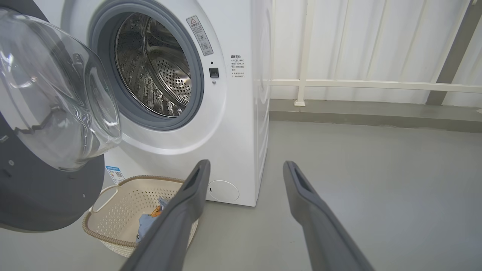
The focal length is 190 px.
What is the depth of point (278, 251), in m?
0.508
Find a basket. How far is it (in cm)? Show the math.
Location: (113, 210)
Edge pixels: (101, 242), (150, 176)
Apparent size = sqrt((150 - 101)^2 + (242 - 176)^2) = 82 px
Actual size: about 22.7 cm
Depth = focal length * actual size / apparent size = 190 * 22.7 / 82 = 52.6 cm
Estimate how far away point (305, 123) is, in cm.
119.3
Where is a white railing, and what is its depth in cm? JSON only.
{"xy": [357, 84], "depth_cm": 113.5}
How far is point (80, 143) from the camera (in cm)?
32.7
